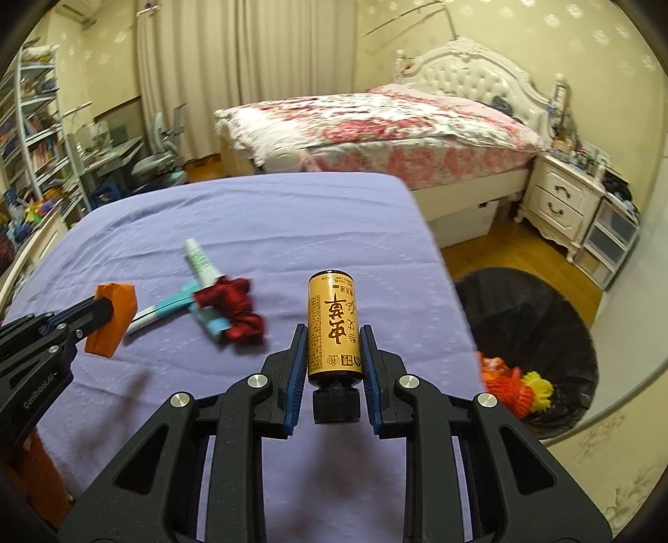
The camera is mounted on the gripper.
### Depth reading at the point at x=272, y=273? (Unit: centimetres) Roughly is fine. Answer in JSON.
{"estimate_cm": 24}

### Depth reading at the point at x=252, y=268? (Unit: centimetres) Roughly is fine. Answer in JSON.
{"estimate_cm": 25}

### Depth reading at the point at x=472, y=149? (Unit: centimetres) Roughly is fine. Answer in JSON.
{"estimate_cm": 87}

### Depth reading at the point at x=125, y=252? (Unit: centimetres) Roughly is fine. Answer in JSON.
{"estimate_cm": 28}

### Depth reading at the point at x=339, y=103? (Unit: centimetres) Roughly is fine. Answer in JSON.
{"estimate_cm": 127}

